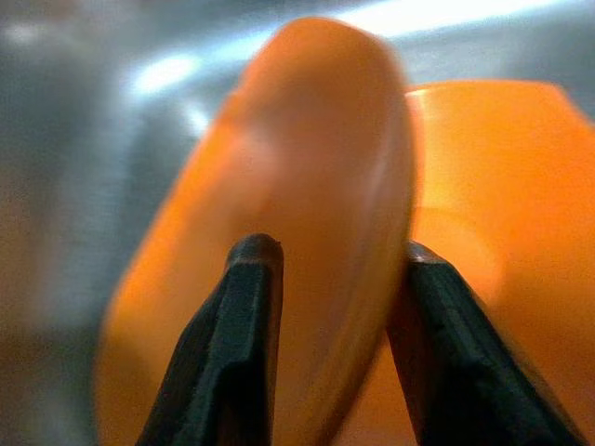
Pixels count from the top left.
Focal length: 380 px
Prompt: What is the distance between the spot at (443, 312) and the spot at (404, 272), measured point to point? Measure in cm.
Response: 1.1 centimetres

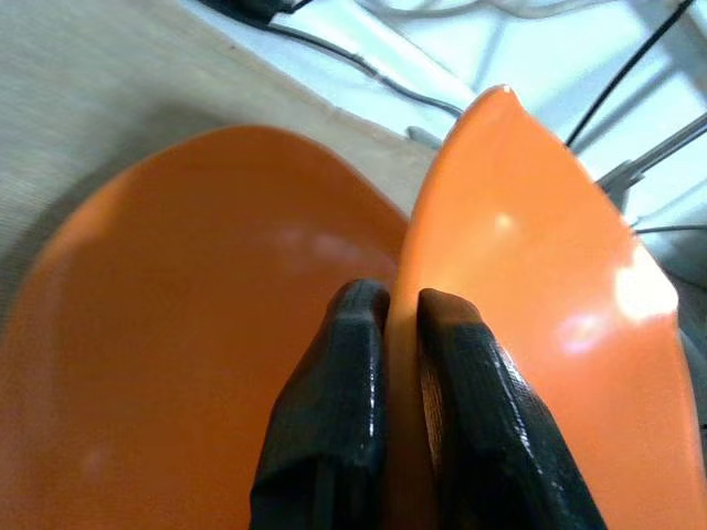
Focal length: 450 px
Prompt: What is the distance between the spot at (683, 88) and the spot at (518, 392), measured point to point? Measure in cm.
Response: 52.4 centimetres

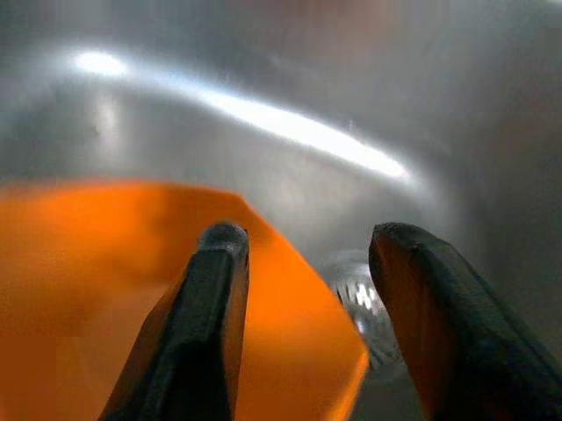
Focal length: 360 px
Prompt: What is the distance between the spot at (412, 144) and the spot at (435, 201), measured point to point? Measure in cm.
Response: 5.3 centimetres

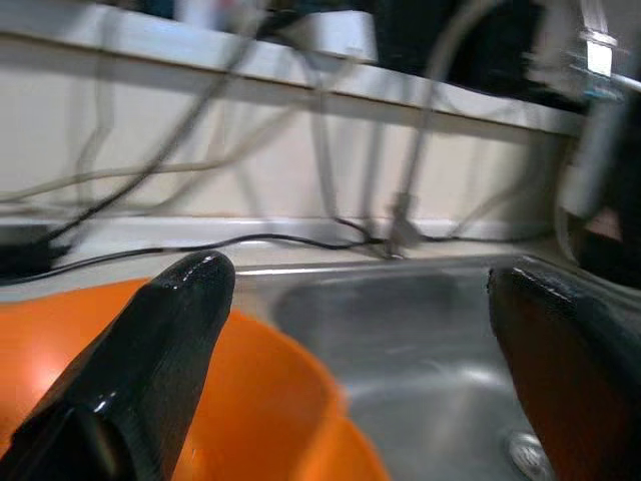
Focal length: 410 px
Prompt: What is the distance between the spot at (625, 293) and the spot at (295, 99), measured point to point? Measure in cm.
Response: 51.8 centimetres

